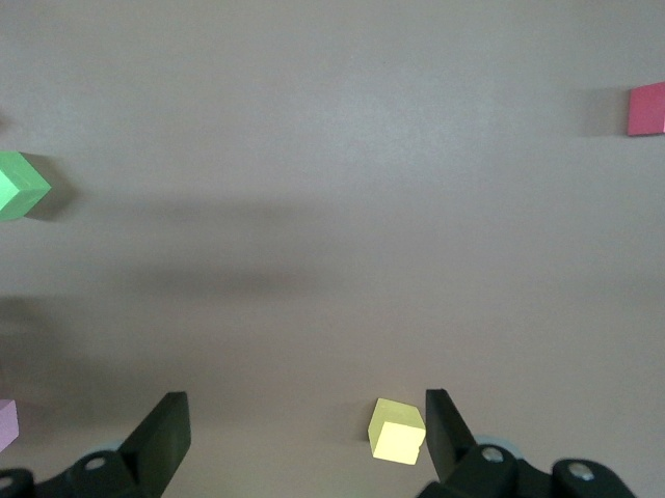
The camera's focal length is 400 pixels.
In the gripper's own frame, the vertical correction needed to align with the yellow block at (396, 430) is 23 cm down.
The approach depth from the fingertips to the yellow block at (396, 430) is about 36 cm.
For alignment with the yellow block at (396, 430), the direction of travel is right.
